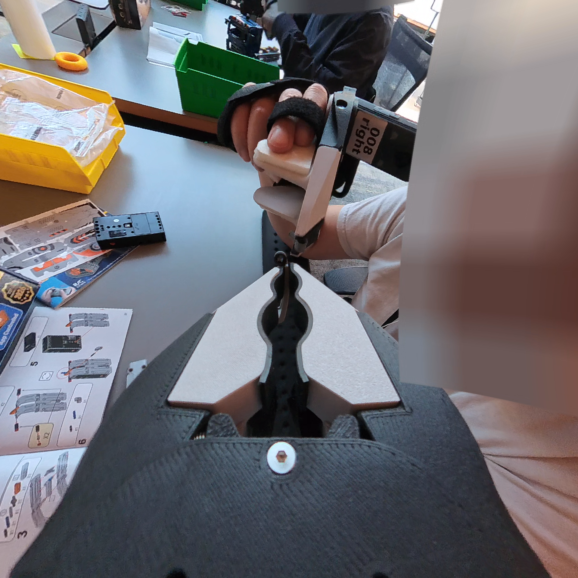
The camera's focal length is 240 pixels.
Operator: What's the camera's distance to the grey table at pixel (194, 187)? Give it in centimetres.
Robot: 56.8 centimetres or so.
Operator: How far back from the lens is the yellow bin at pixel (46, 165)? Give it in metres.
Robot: Its depth is about 0.416 metres.
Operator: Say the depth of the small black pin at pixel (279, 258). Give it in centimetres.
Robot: About 14.0 centimetres from the camera.
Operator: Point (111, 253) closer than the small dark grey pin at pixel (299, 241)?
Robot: no
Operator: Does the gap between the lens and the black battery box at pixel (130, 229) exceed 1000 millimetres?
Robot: no
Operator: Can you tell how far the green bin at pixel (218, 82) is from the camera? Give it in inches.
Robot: It's about 24.6 inches away.
